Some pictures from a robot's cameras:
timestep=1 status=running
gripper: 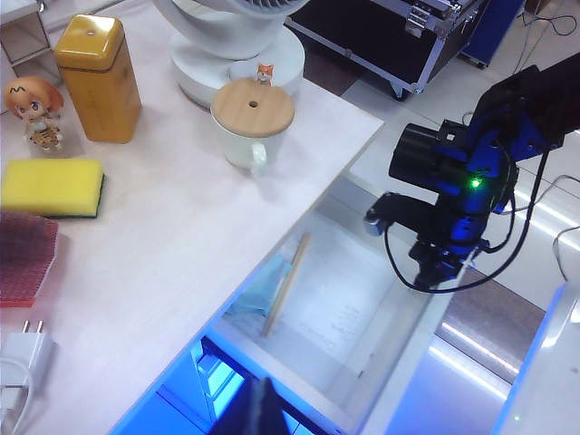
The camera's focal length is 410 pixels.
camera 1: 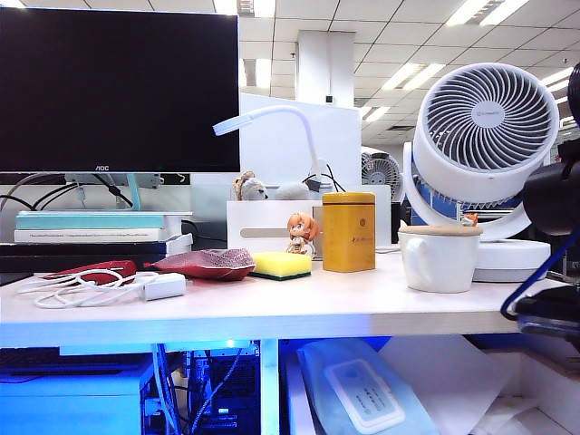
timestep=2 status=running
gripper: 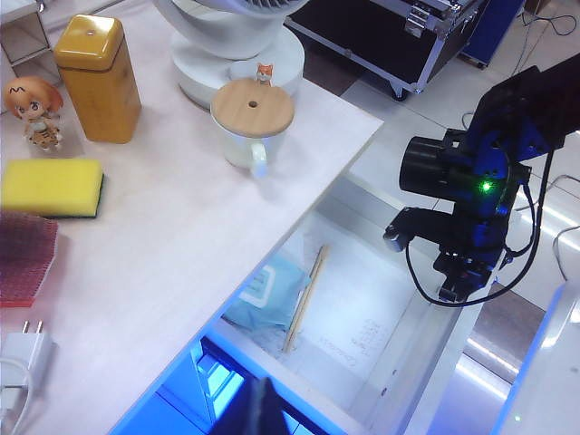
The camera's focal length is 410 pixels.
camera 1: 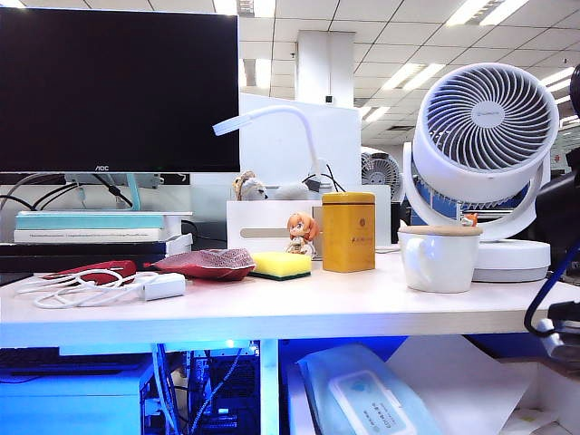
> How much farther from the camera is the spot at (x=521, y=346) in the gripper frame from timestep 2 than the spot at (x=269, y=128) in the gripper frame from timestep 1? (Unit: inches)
30.8 inches.
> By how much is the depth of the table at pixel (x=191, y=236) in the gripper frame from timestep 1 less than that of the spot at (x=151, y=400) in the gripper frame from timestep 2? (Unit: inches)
22.4 inches.
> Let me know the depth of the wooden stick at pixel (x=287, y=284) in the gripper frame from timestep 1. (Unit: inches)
About 24.7 inches.
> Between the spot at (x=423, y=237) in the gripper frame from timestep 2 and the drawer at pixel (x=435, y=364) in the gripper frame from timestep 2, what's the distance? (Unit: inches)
About 5.9 inches.
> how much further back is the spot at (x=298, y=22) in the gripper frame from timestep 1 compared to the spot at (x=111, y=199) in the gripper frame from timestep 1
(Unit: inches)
About 54.7 inches.
